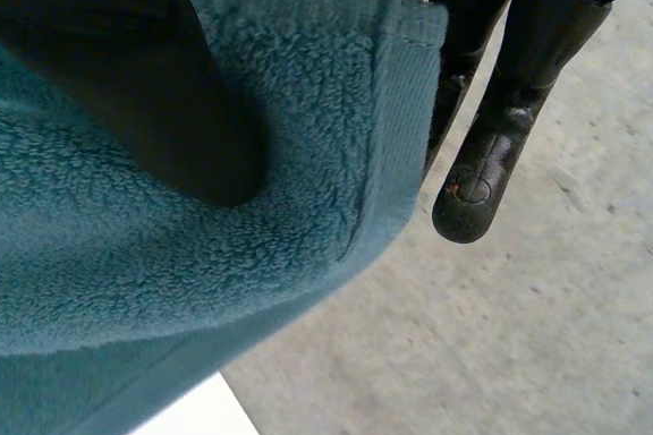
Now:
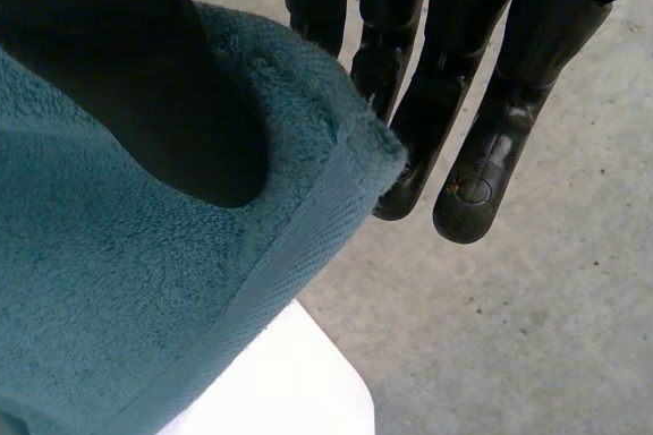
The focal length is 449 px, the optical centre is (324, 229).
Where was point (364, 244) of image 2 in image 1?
out of view
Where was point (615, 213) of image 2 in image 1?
out of view
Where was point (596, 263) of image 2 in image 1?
out of view
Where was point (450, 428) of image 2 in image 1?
out of view
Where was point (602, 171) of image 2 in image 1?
[635, 393]
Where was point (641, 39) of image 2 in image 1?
out of view
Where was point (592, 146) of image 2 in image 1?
[621, 365]
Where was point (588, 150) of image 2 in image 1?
[618, 368]
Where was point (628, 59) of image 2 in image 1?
[650, 280]
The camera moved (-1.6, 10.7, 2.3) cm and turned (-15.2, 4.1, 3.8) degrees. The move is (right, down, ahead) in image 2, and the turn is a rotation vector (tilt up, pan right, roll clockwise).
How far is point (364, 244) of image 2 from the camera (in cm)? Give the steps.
In image 1: out of view, so can't triangulate
Depth by eye ≈ 67.0 cm
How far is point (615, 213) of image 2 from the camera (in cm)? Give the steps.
In image 1: out of view, so can't triangulate
Depth by eye ≈ 62.9 cm
